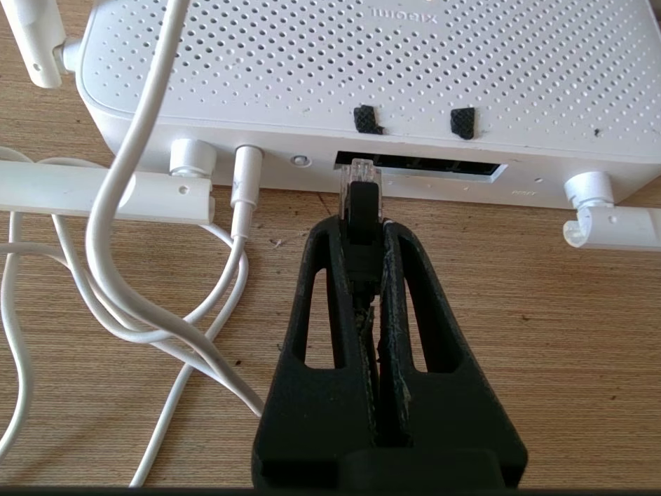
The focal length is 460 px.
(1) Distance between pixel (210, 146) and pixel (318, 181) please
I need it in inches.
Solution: About 1.5in
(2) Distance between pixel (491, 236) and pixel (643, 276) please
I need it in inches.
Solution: About 2.3in
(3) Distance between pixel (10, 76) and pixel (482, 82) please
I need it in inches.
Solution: About 6.8in
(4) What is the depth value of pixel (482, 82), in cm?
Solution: About 14.6cm
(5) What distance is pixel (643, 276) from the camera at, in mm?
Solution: About 168mm
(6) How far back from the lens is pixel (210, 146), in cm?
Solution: About 13.9cm
